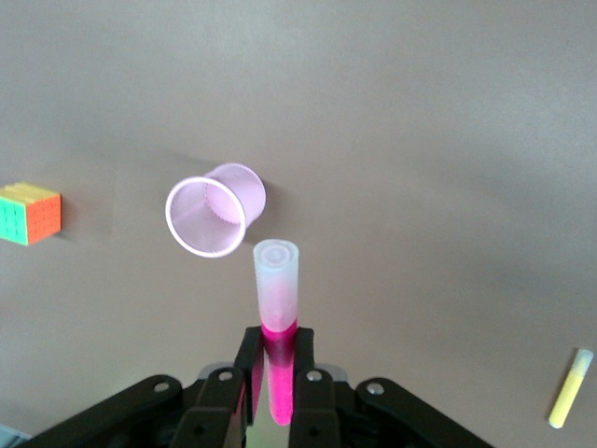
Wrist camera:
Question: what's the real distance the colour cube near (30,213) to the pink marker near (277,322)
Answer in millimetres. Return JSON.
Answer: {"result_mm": 488}

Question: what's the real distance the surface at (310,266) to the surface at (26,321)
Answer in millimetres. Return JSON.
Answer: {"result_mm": 508}

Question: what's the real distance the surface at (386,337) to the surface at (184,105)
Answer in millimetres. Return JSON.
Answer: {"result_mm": 403}

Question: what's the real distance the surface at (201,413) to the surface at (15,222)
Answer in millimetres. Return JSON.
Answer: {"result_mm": 521}

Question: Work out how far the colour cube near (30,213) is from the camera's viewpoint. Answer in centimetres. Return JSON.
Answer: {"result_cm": 47.3}

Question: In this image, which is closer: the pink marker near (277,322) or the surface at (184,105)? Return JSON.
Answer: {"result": "pink marker near (277,322)"}

